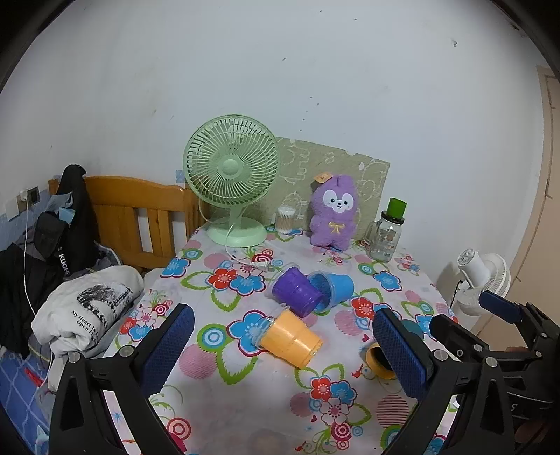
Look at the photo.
1. Along the viewing direction, how far away is the green cap @ [397, 208] (cm)?
53.1 cm
2. Determine the distance from the cotton swab jar @ [285, 219] to the blue cup @ [333, 291]. Answer in cm.
34.4 cm
3. Let me know the depth of the blue cup @ [333, 291]. Answer in cm.
35.3 cm
4. what depth is the green fan @ [231, 179] at
Answer in cm.
43.3 cm
5. What's the distance to the purple plush @ [334, 212] from the camera position (cm)?
58.6 cm
6. how far away is the surface at [380, 414] from the camera in this shot
Answer in cm.
20.4 cm
7. The orange cup @ [291, 338] — depth (cm)?
26.1 cm
